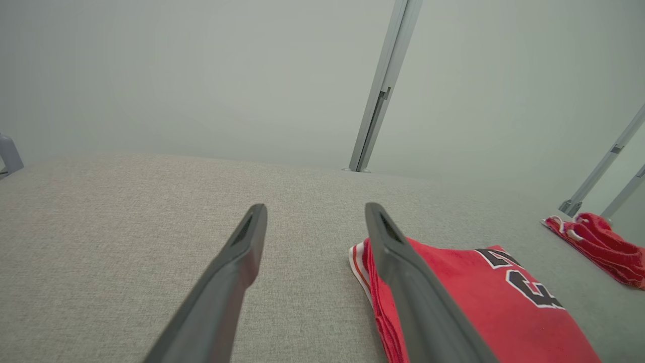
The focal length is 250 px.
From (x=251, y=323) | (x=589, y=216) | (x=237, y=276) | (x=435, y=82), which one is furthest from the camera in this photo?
(x=435, y=82)

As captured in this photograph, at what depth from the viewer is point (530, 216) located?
473mm

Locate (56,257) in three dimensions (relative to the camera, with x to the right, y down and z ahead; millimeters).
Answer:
(-243, 77, 217)

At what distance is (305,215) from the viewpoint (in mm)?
328

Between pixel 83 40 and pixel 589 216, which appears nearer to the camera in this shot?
pixel 589 216

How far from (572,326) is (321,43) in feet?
2.087

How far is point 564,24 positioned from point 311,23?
68.5 centimetres

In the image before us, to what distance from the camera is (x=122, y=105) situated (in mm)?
601

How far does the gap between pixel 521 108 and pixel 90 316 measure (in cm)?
102.6

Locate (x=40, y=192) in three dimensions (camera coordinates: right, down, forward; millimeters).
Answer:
(-349, 22, 293)

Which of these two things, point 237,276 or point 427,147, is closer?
point 237,276

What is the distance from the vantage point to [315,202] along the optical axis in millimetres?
359

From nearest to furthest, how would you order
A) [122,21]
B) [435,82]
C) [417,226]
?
[417,226] → [122,21] → [435,82]

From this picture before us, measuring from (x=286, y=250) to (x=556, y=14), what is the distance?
90.1cm

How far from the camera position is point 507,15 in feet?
1.997

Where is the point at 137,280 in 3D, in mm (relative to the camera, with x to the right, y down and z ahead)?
(-159, 92, 212)

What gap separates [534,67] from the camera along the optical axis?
68.5cm

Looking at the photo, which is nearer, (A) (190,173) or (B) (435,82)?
(A) (190,173)

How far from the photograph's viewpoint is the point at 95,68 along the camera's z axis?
550mm

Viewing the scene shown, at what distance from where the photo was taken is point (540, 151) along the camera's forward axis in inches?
32.89

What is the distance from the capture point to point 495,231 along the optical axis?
1.256 ft

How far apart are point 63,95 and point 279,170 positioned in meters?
0.589

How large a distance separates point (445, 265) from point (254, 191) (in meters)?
0.257
